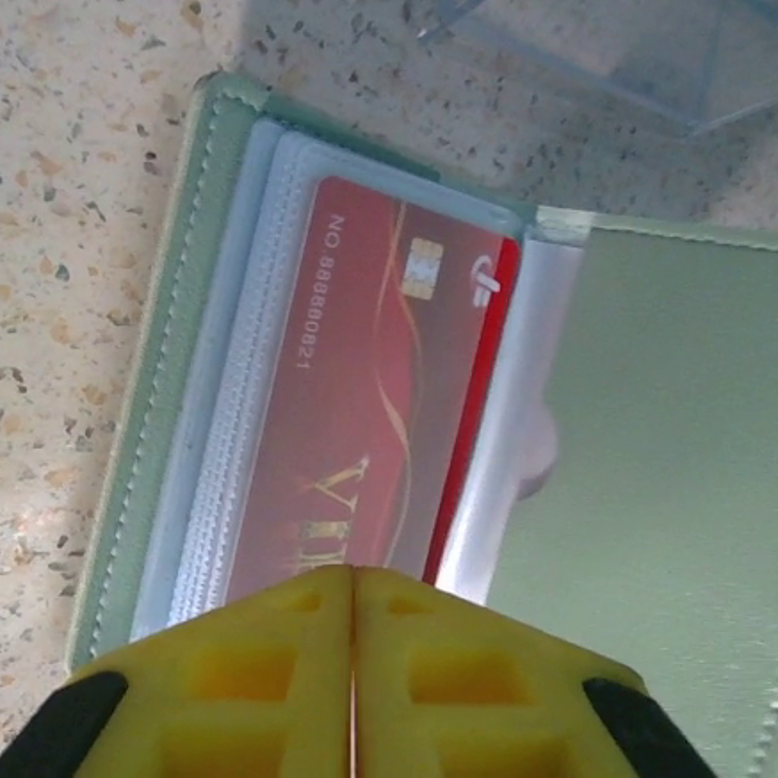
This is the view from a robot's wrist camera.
[request] To drop the card holder @ x=159, y=422 out of the shot soonest, which way should the camera pan, left or right?
[reply] right
[request] Pulling the card holder @ x=159, y=422 toward the side edge of the photo it's farthest from: left or right?
[reply] right
